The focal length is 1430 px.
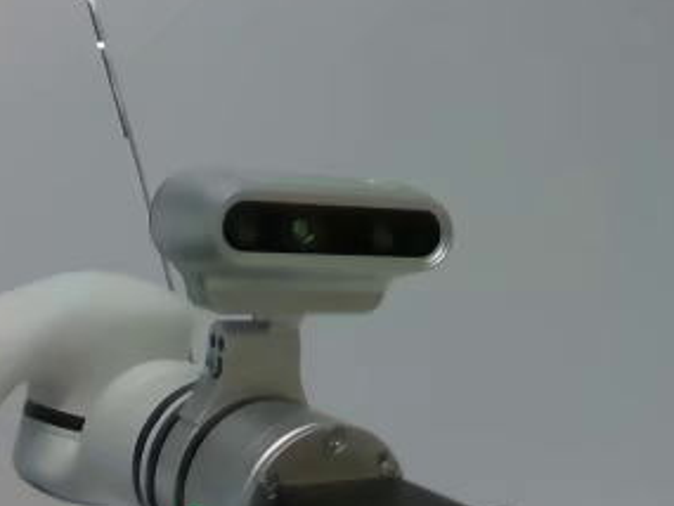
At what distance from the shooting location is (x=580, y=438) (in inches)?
35.78

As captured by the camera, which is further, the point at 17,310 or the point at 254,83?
the point at 254,83

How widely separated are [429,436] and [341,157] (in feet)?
0.595

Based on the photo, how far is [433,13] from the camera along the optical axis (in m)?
0.911

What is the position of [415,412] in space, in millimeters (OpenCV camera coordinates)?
(48, 99, 889)

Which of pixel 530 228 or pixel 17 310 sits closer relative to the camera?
pixel 17 310

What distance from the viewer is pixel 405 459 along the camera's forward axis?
2.906 feet

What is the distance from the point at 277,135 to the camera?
88.4 cm

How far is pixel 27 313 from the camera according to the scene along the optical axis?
504mm

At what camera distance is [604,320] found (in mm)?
918

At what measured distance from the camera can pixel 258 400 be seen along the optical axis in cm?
45.0

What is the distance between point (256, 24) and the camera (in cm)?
88.8

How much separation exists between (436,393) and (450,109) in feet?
0.590

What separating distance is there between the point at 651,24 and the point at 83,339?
55.7 centimetres

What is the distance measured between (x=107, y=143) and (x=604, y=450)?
364 mm

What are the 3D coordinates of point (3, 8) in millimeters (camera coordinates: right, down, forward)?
(-195, -144, 857)

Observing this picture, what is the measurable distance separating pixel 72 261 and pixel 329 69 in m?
0.196

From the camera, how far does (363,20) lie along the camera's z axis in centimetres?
90.1

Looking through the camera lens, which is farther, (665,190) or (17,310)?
(665,190)

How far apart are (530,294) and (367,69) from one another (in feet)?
0.581

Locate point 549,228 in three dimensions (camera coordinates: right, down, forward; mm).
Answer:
(137, -16, 916)
